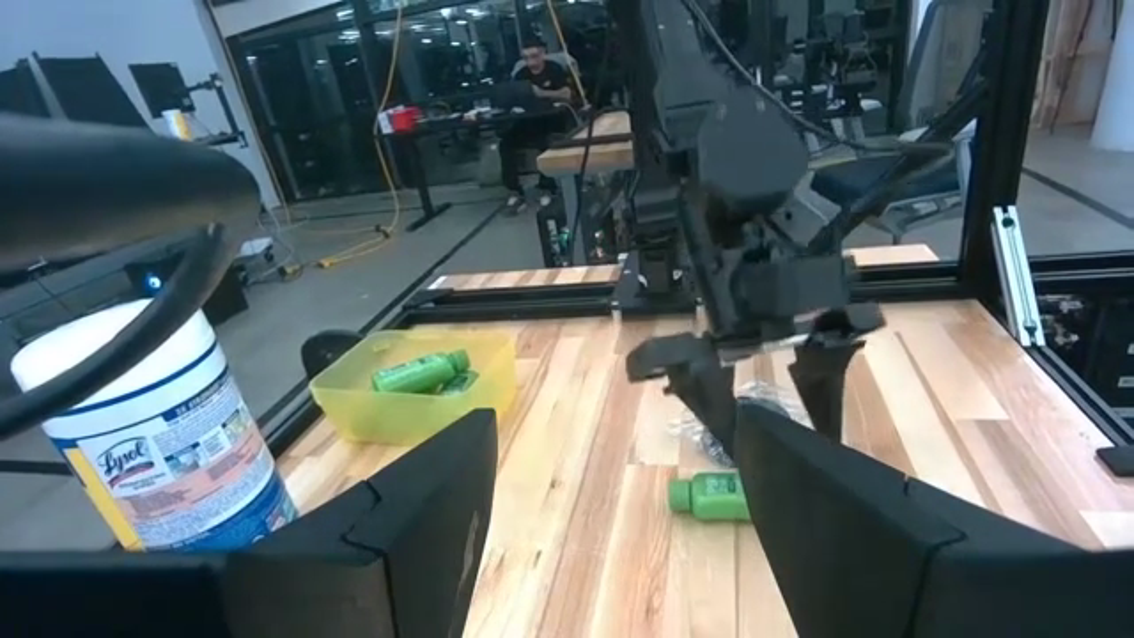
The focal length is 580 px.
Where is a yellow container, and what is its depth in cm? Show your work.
Location: (376, 417)
Opposite edges: (310, 387), (514, 387)
Apparent size = 514 - 310 = 204 px
True size ≈ 20.2 cm
Distance = focal length × true size / apparent size = 580 × 20.2 / 204 = 57.4 cm
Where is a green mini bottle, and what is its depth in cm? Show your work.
Location: (706, 495)
Opposite edges: (709, 474), (709, 520)
Apparent size = 520 - 474 = 46 px
True size ≈ 3.3 cm
Distance = focal length × true size / apparent size = 580 × 3.3 / 46 = 41.6 cm
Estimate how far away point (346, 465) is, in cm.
55.8
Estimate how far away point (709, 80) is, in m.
0.443
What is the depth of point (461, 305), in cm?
85.7
